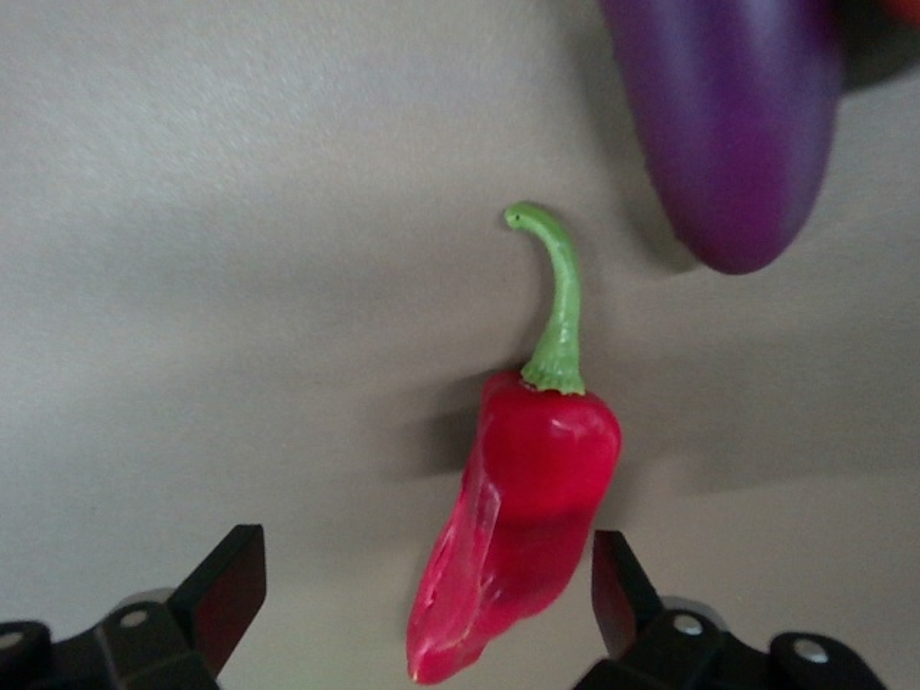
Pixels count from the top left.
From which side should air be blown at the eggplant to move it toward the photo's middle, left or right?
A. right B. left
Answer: A
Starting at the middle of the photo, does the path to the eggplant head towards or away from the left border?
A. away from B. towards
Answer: A
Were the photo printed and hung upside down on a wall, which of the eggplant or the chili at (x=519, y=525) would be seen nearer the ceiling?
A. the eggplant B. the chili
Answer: B
